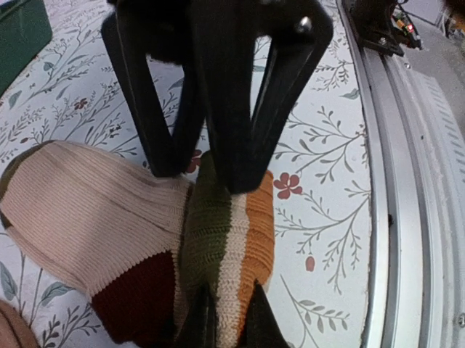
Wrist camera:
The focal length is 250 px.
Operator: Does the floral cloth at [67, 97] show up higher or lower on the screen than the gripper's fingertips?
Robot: The floral cloth at [67, 97] is higher in the picture.
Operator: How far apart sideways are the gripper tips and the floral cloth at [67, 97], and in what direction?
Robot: About 155 millimetres left, I think.
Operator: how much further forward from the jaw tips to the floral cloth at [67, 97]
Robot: Approximately 141 millimetres.
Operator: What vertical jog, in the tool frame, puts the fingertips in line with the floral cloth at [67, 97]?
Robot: It's 67 millimetres up in the gripper's frame.
